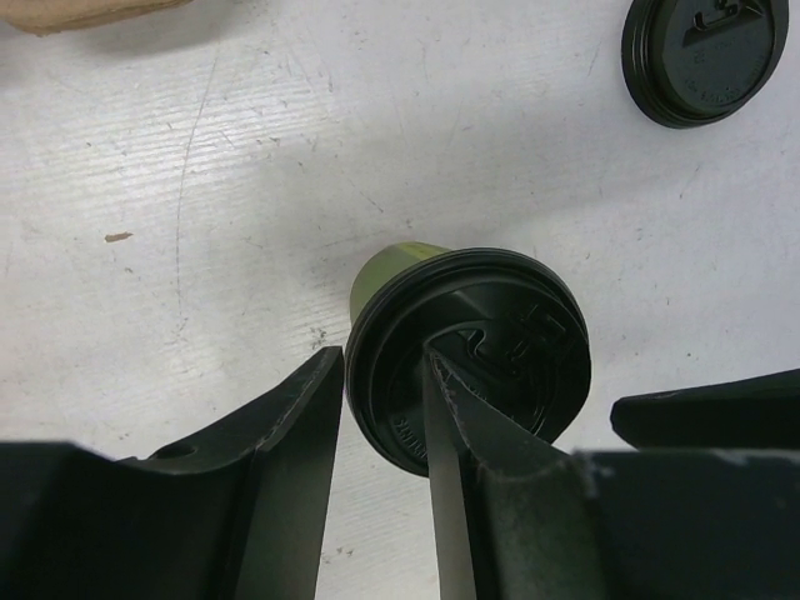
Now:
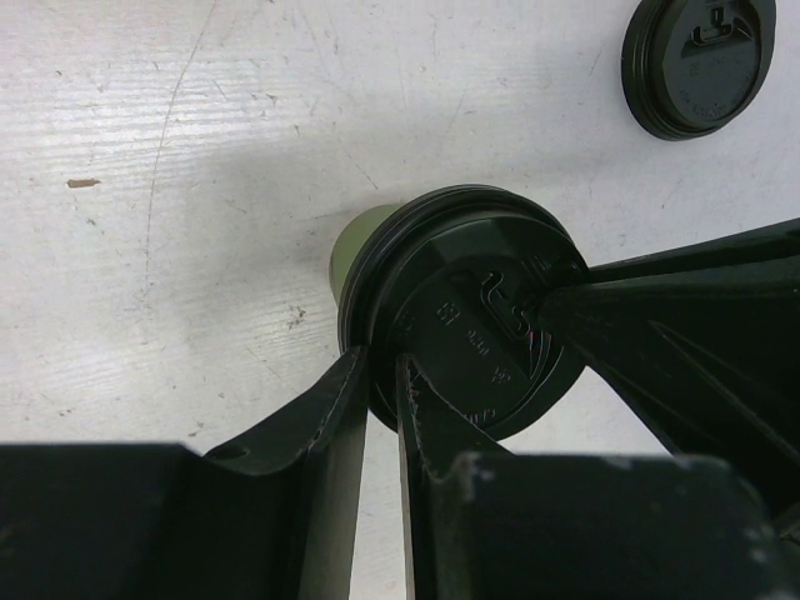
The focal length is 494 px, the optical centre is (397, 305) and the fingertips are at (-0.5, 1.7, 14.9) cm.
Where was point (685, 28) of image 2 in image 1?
[685, 15]
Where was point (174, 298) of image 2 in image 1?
[206, 329]
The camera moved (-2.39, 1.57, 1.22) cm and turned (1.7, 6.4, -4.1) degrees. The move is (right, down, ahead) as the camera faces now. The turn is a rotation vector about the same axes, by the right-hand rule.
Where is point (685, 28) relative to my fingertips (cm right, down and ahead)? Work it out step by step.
Same point in image 1: (685, 15)
Lens distortion: small
With the camera's turn undone = (685, 15) rotated by (-1.7, -6.4, 4.1) degrees = (629, 68)
Disparity in x = 629 - 685 = -56 px
Pixels from centre = 629 - 397 = 232 px
Depth = (focal length * move right - pixels from centre * move ahead) / disparity = (494 * (-2.39) - 232 * 1.22) / (-56) = (-1180.66 - 283.04) / (-56) = -1463.7 / (-56) = 26.1 cm
Right of the camera: about 15.5 cm
Down from the camera: about -14.9 cm
From the fingertips = (right, down, depth) - fingertips = (15.5, -14.9, 26.1) - (-0.5, 1.7, 14.9) = (16.0, -16.6, 11.2) cm
Is that point where the fingertips would close? no
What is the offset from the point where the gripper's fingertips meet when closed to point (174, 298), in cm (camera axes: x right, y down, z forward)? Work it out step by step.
Same point in image 1: (206, 329)
Lens distortion: small
With the camera's turn undone = (206, 329) rotated by (-1.7, -6.4, 4.1) degrees = (137, 329)
Disparity in x = 137 - 174 = -37 px
Pixels from centre = 137 - 397 = -260 px
Depth = (focal length * move right - pixels from centre * move ahead) / disparity = (494 * (-2.39) - (-260) * 1.22) / (-37) = (-1180.66 - (-317.2)) / (-37) = -863.46 / (-37) = 23.3 cm
Right of the camera = (x - centre x) * depth / focal length = (174 - 397) * 23.3 / 494 = -10.5 cm
Down from the camera = (y - centre y) * depth / focal length = (298 - 305) * 23.3 / 494 = -0.3 cm
From the fingertips = (right, down, depth) - fingertips = (-10.5, -0.3, 23.3) - (-0.5, 1.7, 14.9) = (-10.0, -2.0, 8.4) cm
Is that point where the fingertips would close? no
